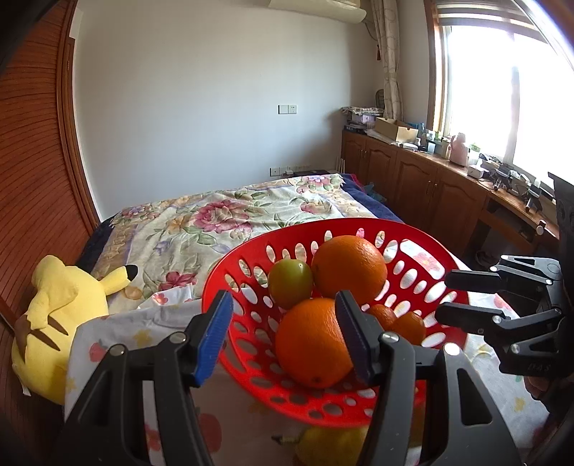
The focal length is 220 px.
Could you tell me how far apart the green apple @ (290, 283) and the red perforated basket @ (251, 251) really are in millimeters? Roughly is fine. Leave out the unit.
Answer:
55
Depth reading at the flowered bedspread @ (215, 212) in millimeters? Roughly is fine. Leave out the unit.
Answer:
1036
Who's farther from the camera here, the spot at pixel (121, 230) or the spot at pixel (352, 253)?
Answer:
spot at pixel (121, 230)
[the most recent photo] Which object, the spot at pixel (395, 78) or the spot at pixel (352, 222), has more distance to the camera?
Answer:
spot at pixel (395, 78)
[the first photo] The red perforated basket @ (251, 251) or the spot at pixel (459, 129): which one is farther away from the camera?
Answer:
spot at pixel (459, 129)
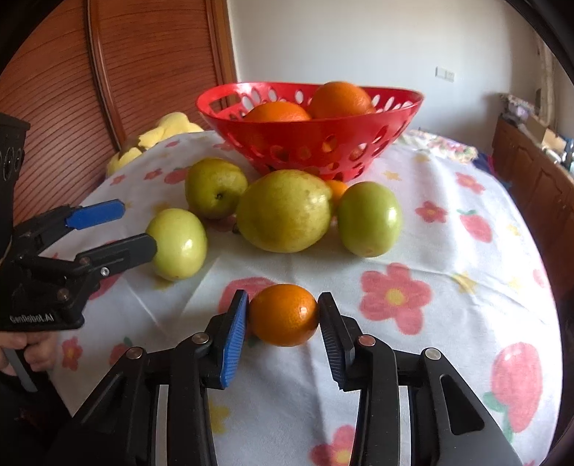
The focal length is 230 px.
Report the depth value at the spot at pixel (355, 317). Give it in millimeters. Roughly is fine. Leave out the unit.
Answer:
130
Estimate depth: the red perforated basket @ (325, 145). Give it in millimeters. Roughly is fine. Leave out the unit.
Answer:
158
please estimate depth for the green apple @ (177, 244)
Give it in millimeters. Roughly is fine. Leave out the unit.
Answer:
133
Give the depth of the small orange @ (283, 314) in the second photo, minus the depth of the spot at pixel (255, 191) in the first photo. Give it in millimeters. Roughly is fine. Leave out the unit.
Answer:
-1110
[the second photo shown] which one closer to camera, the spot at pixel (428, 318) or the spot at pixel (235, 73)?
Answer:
spot at pixel (428, 318)
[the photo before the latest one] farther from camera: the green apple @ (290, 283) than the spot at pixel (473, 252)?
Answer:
No.
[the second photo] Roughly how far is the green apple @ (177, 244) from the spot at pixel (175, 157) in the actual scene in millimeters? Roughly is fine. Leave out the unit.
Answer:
278
